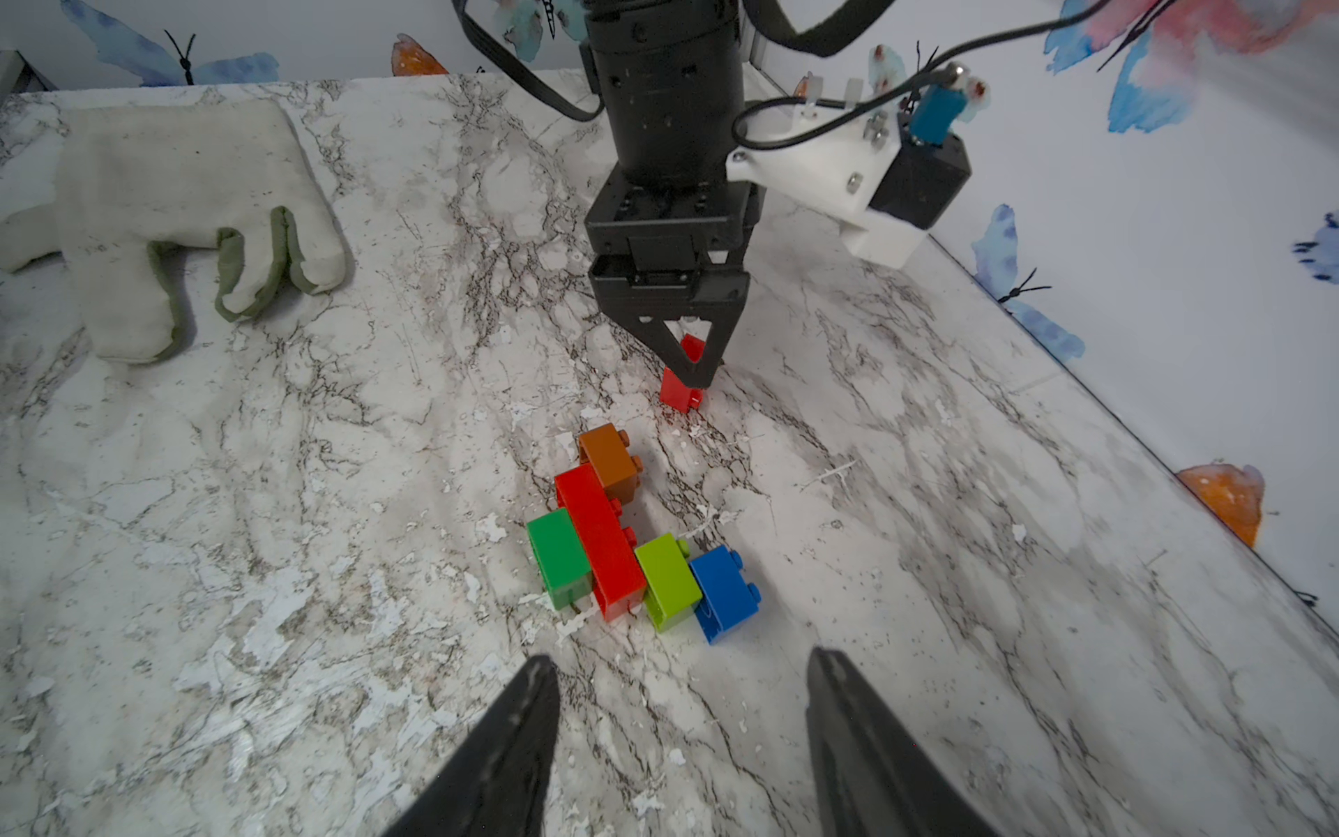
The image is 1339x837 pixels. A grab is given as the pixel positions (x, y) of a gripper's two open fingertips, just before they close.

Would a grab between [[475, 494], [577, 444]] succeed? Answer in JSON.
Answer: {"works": false, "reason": "finger_hits_object"}

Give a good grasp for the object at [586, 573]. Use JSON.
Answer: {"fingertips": [[546, 642], [669, 526]]}

